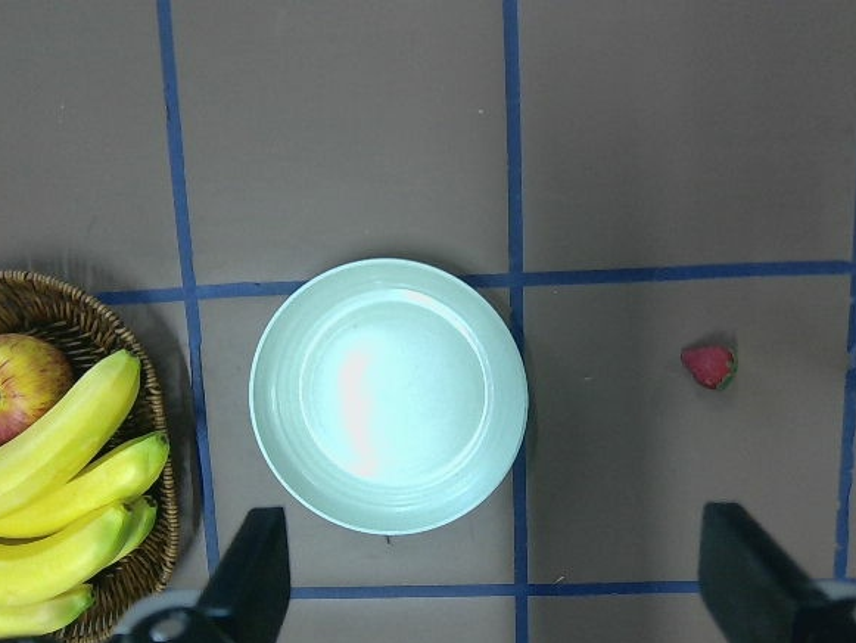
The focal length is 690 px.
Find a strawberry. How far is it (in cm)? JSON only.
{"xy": [712, 362], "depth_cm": 47.3}
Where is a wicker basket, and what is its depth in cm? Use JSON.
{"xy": [8, 301], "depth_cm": 48.9}
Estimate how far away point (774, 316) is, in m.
0.490
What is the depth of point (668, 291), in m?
0.490
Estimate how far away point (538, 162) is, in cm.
48.1
